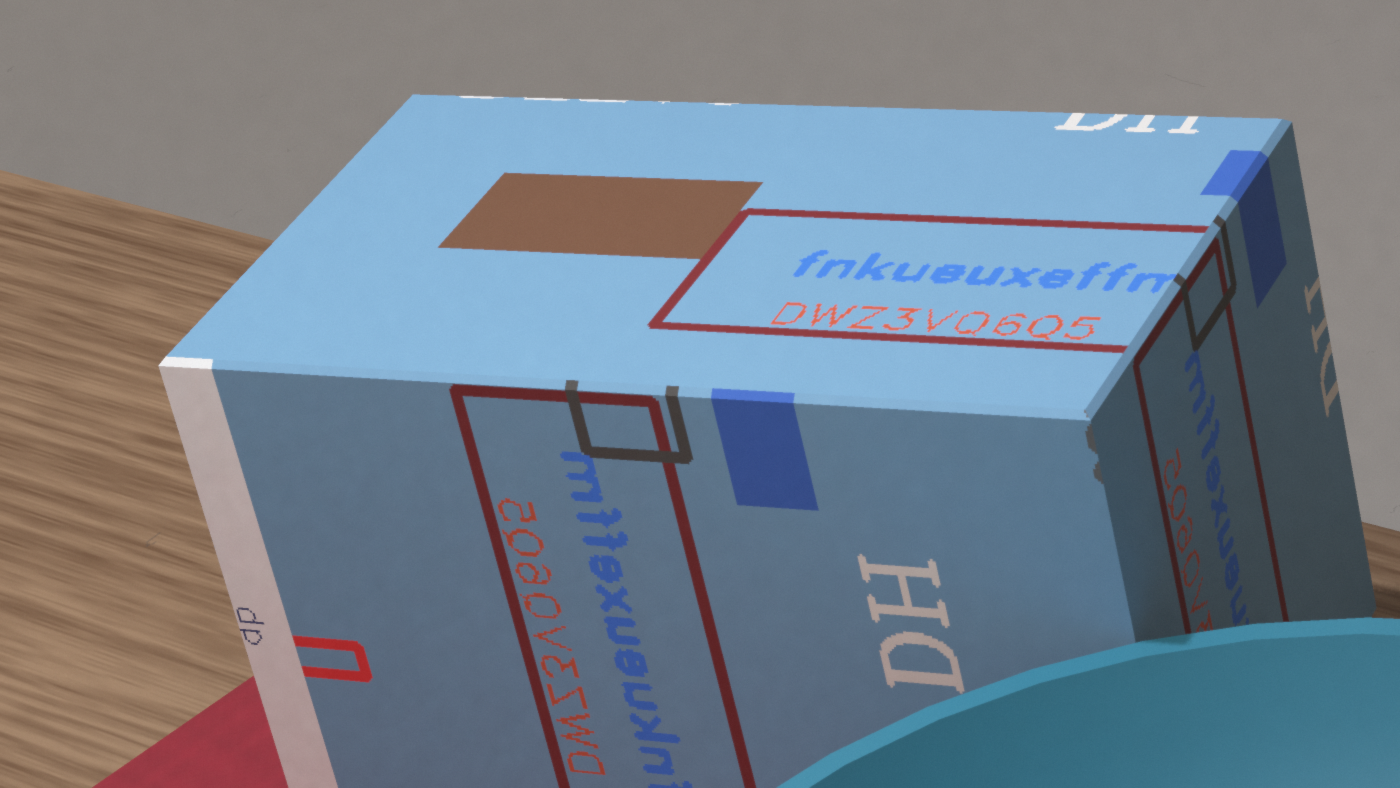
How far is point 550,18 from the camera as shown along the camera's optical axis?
2.811 metres

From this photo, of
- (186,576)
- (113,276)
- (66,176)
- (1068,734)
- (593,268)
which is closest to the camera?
(1068,734)

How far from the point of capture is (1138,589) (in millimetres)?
542

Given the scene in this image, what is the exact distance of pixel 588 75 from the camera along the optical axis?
107.82 inches

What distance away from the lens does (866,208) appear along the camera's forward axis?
0.578 m

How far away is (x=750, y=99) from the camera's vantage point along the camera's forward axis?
105.22 inches

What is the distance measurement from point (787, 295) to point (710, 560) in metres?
0.031

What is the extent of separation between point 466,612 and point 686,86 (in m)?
2.127

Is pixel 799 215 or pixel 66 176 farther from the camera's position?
pixel 66 176

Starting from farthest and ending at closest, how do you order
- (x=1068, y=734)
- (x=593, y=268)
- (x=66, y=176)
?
(x=66, y=176) → (x=593, y=268) → (x=1068, y=734)

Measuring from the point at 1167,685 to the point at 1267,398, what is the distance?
0.157ft

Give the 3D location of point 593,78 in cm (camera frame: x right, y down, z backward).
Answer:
(-5.8, -17.1, -273.4)

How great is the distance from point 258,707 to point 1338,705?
165 millimetres

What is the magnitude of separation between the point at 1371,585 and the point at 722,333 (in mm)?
96

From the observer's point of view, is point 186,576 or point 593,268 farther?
point 186,576

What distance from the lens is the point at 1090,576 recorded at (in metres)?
0.540

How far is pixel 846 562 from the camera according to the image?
21.81 inches

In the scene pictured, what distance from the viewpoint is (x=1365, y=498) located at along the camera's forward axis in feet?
7.260

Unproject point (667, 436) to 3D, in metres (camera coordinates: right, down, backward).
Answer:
(-0.004, 0.005, -0.555)

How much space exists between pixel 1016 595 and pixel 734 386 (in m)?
0.038

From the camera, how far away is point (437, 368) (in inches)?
22.31

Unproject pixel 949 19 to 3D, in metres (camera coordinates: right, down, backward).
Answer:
(0.134, -0.201, -2.704)

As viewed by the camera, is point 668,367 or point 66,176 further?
point 66,176
